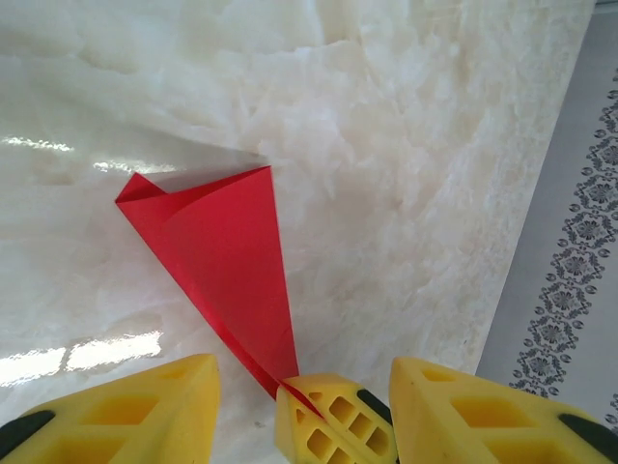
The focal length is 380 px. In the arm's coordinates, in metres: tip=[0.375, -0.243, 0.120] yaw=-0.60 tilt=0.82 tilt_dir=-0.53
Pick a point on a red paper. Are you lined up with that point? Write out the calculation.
Red paper: pixel (222, 251)
Spot straight below the gripper: (124, 247)
Offset right in the picture ~ 0.045 m
Offset up in the picture ~ -0.015 m
Picture right, in the arm's axes = (cos(yaw), sin(yaw)) = (cos(-0.60), sin(-0.60)) = (0.825, -0.565)
Picture up, in the arm's axes = (-sin(yaw), cos(yaw)) = (0.565, 0.825)
Move = offset right * picture right + offset up * picture up = 0.045 * (0.825, -0.565) + (-0.015) * (0.565, 0.825) = (0.029, -0.038) m
New position = tip + move = (0.375, -0.243) + (0.029, -0.038) = (0.404, -0.281) m
Distance to move = sqrt(0.029**2 + (-0.038)**2) = 0.048 m
Lined up (within 0.02 m)? 0.048 >= 0.02, so no
